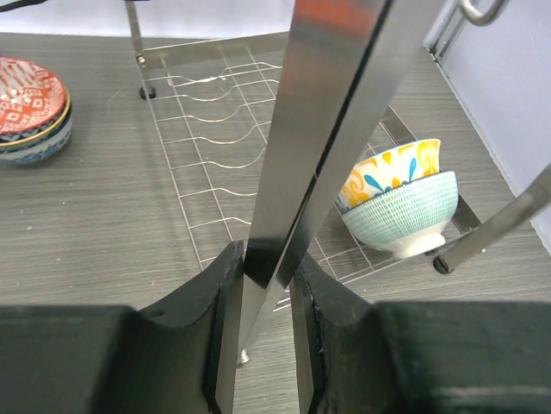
**Question:** Which one is less deep in the scene, the surface at 176,303 or the surface at 159,151?
**Answer:** That's the surface at 176,303.

**Question:** I want the one farther from the camera, the surface at 213,366 or the yellow patterned bowl at pixel 387,173.
**Answer:** I think the yellow patterned bowl at pixel 387,173.

**Question:** camera to the mint green bowl at pixel 405,216 distance pls
Report lengths in inches.
**Answer:** It's 12 inches away.

**Question:** Range to the surface at 451,228? Report lengths in inches.
**Answer:** The camera is 17 inches from the surface at 451,228.

